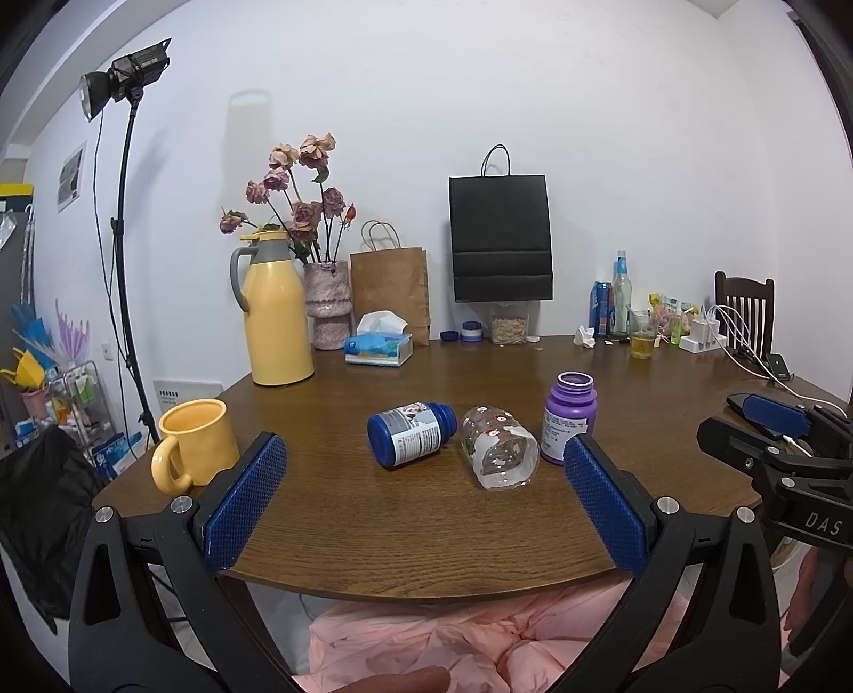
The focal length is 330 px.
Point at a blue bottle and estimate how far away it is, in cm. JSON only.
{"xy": [404, 434], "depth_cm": 33.8}
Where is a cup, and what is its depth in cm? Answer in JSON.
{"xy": [644, 321], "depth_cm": 74.0}
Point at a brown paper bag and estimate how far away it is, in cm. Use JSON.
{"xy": [389, 280], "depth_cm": 86.1}
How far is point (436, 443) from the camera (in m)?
0.358
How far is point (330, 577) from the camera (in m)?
0.201
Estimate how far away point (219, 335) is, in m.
0.978
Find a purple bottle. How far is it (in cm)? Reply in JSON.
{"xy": [570, 405], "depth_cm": 32.0}
